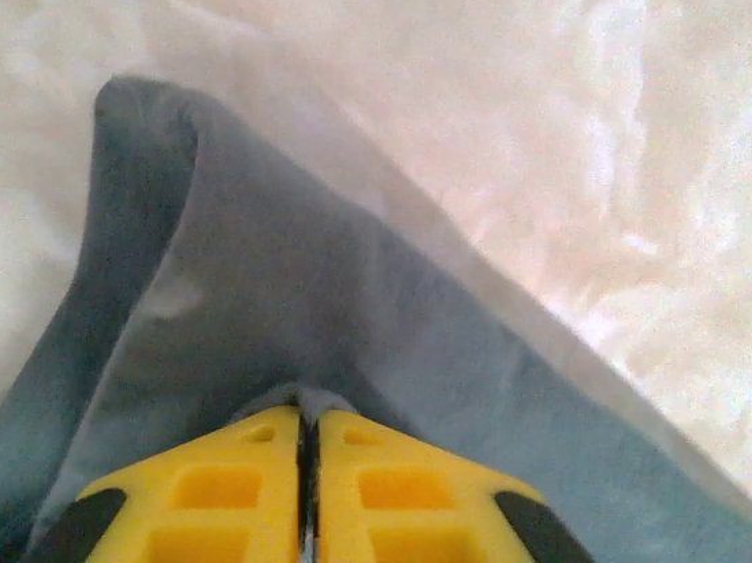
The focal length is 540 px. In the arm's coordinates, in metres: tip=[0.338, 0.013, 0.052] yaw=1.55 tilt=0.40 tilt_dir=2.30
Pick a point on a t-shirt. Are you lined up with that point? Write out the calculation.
T-shirt: pixel (287, 263)
Going straight down, the gripper lands at: (274, 373)
Offset right in the picture ≈ 0.002 m
Offset up in the picture ≈ 0.025 m
Picture right, in the arm's axes = (cos(yaw), sin(yaw)) = (cos(1.55), sin(1.55)) = (0.021, 1.000)
Picture up, in the arm's axes = (-sin(yaw), cos(yaw)) = (-1.000, 0.021)
Move = offset right * picture right + offset up * picture up = 0.002 * (0.021, 1.000) + 0.025 * (-1.000, 0.021) = (-0.025, 0.003) m
New position = tip + move = (0.338, 0.013) + (-0.025, 0.003) = (0.313, 0.016) m
Distance to move = sqrt((-0.025)^2 + 0.003^2) = 0.025 m
Lined up (within 0.02 m)? 0.025 >= 0.02, so no
